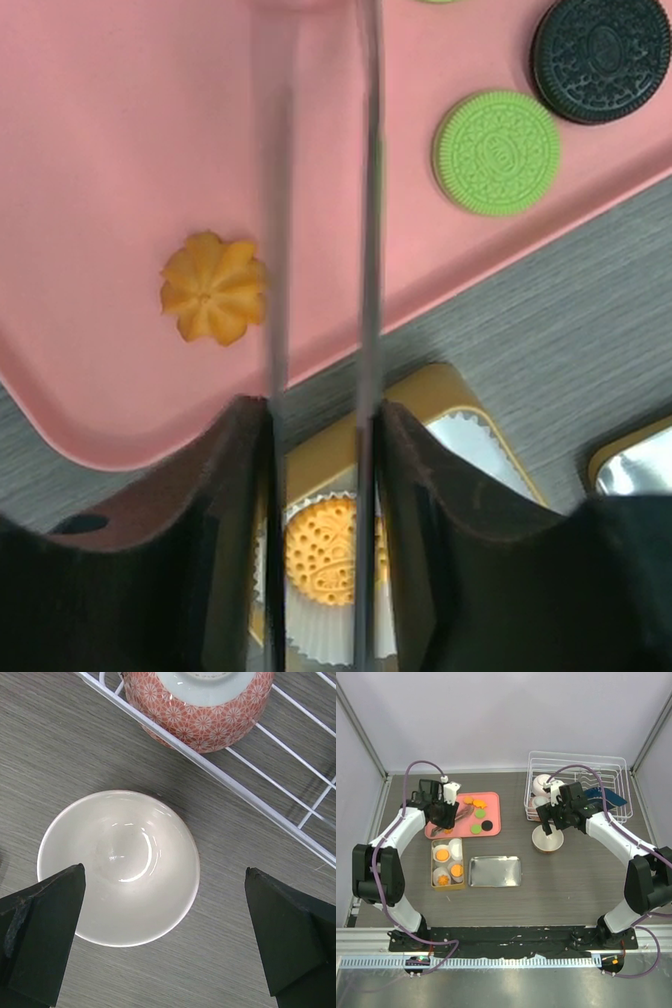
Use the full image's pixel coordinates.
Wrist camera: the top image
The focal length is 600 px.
required lateral move for the orange flower cookie at pixel (213, 287) = left
the pink tray at pixel (30, 155) forward separation from the jaw tips along the tool axis (centimetres) = 11.3
end effector to the orange flower cookie at pixel (213, 287) axial (centimetres) = 7.4
gripper lateral delta to the pink tray at pixel (30, 155) (centimetres) = left: 10.8
